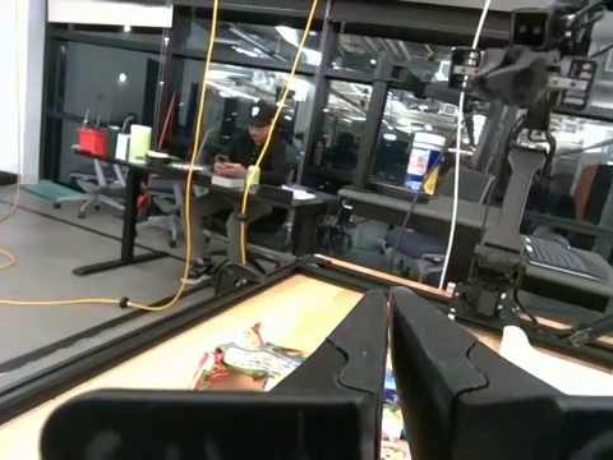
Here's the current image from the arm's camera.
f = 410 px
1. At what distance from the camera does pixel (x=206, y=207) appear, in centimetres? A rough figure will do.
about 288 cm
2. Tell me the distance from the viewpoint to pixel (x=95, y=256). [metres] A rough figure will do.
about 3.25 m
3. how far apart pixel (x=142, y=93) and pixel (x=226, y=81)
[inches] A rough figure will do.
about 35 in
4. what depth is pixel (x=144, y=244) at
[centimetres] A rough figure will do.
about 364 cm
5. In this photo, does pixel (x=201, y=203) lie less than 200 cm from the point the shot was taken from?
no
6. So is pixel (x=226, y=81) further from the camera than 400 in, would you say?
no
